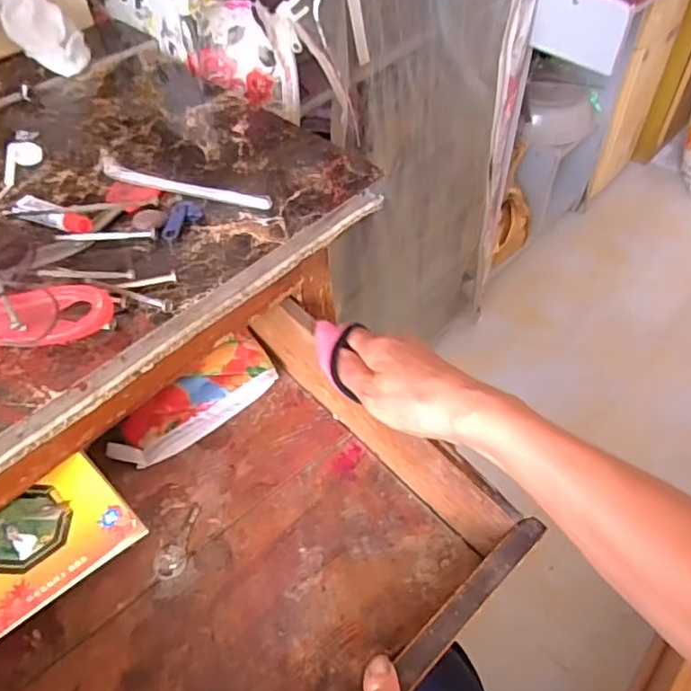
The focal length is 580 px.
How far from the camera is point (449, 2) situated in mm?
710

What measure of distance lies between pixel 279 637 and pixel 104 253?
0.908 feet

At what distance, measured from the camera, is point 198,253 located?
0.35 m

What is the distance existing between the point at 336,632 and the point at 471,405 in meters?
0.20

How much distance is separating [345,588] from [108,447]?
210 mm

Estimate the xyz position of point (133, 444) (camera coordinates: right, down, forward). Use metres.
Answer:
(-0.162, 0.079, 0.473)

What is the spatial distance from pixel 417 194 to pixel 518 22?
11.27 inches

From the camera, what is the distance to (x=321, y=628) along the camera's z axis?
407 millimetres

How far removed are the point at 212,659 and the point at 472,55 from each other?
2.582 feet

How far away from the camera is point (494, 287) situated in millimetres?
1359

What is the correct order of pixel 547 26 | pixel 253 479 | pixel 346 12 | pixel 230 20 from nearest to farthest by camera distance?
pixel 253 479 → pixel 230 20 → pixel 346 12 → pixel 547 26

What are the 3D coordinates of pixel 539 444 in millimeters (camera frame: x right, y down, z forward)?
(113, 57, 317)

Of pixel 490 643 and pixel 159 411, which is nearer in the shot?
pixel 159 411

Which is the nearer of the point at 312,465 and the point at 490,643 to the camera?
the point at 312,465

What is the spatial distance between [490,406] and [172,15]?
0.39 m

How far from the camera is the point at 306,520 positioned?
450 mm

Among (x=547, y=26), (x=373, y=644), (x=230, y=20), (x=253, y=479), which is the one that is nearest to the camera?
(x=373, y=644)

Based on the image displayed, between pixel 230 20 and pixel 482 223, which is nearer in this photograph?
pixel 230 20

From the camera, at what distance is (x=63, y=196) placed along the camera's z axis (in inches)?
15.48

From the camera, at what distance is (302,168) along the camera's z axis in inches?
15.82

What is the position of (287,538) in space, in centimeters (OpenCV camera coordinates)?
(-4.2, 14.8, 44.1)

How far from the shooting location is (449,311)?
3.995ft

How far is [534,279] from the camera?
4.587ft
